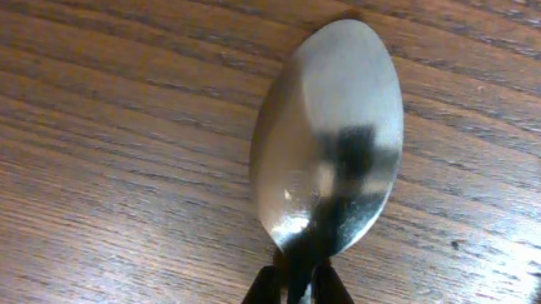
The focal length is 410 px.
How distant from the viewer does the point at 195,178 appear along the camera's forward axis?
0.091 meters

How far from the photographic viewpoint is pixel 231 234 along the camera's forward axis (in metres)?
0.096

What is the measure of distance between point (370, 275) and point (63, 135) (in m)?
0.076

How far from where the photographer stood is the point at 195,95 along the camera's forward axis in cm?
8.3

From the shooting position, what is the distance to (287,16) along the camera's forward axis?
7.4 cm

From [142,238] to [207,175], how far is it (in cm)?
2.6

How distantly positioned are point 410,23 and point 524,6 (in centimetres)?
1.9

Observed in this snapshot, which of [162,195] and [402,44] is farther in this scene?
[162,195]

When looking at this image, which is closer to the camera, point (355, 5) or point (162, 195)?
point (355, 5)

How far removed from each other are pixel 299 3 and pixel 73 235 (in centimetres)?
8.0

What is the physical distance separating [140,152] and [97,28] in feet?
0.088

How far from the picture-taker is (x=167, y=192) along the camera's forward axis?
0.310 feet

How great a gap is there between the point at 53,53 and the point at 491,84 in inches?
3.42

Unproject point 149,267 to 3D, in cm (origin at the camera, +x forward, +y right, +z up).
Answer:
(10.6, -3.0, -2.9)

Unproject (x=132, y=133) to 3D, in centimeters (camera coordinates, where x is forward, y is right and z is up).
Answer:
(9.0, -3.0, 0.4)

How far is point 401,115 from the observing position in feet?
0.244

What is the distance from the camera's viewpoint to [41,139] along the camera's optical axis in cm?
9.6

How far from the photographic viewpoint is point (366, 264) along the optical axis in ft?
0.300

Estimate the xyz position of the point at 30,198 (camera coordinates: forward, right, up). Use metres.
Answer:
(0.105, -0.059, -0.011)

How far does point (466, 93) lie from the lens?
72 millimetres

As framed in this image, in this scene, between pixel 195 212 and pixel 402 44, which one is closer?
pixel 402 44
